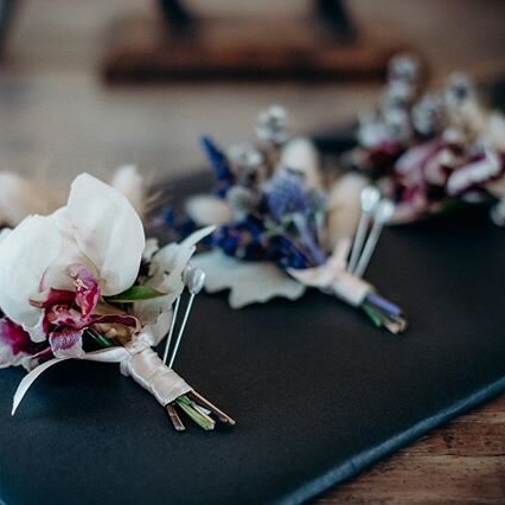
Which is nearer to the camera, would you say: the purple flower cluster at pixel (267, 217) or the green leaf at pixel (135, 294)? The green leaf.
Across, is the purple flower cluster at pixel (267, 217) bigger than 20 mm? Yes.
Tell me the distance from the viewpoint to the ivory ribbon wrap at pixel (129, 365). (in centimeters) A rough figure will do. 42 cm.
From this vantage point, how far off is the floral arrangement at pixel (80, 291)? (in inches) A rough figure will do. 16 in.
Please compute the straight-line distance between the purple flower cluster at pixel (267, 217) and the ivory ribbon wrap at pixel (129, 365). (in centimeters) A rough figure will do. 10 cm.
